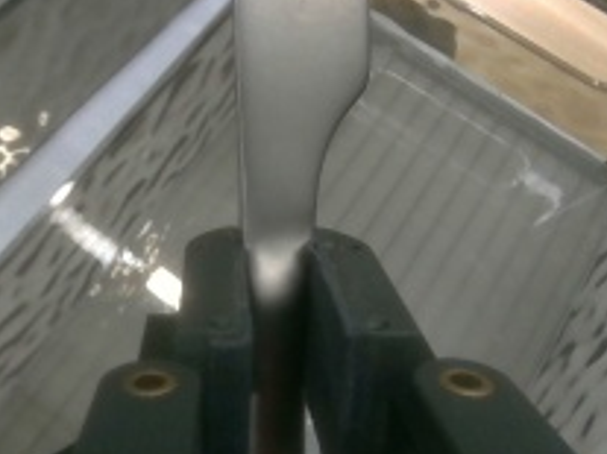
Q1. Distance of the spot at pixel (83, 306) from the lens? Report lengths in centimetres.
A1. Looks like 21.6 cm.

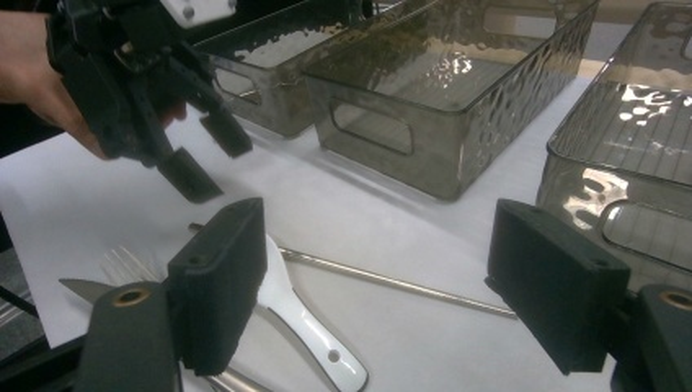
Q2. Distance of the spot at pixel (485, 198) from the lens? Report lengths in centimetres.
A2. Looks like 26.6 cm.

